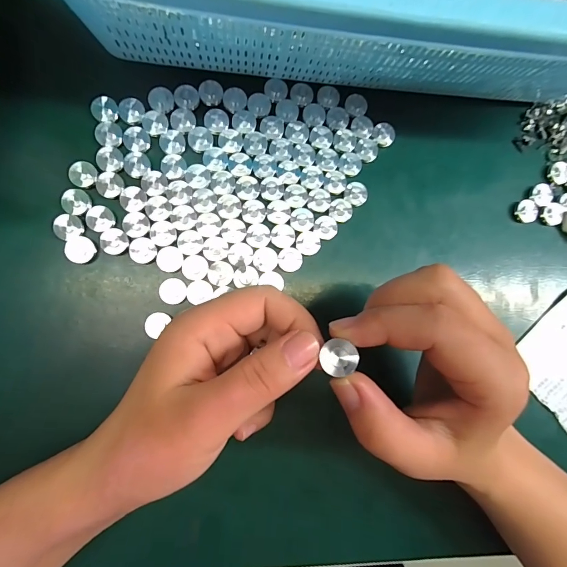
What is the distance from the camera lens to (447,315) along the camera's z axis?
0.128 meters

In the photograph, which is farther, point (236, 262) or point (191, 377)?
point (236, 262)

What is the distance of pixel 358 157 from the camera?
0.228m

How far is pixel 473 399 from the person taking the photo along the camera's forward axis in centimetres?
13.2

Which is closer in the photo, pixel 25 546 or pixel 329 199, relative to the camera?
pixel 25 546

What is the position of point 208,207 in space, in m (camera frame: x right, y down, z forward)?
(-0.046, -0.047, 0.214)

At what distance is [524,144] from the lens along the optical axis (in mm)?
247

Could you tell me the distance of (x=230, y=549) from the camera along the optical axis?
0.207m

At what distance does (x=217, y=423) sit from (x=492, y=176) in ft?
0.796

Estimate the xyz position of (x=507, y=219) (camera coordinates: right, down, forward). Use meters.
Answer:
(0.158, -0.046, 0.243)

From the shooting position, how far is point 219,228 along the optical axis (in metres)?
0.214

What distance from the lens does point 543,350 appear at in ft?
0.778

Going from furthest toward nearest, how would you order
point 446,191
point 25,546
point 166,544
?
point 446,191 → point 166,544 → point 25,546

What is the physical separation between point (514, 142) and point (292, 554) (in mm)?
314

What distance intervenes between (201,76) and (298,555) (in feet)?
0.992

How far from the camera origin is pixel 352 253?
0.739 ft

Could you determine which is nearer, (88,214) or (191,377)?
(191,377)

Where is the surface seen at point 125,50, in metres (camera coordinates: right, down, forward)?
(-0.089, -0.132, 0.197)

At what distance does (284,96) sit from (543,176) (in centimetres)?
19.4

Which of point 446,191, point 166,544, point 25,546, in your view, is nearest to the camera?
point 25,546

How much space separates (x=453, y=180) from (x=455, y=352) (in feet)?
0.519

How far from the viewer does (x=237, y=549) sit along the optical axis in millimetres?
208

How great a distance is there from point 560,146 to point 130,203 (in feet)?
0.983
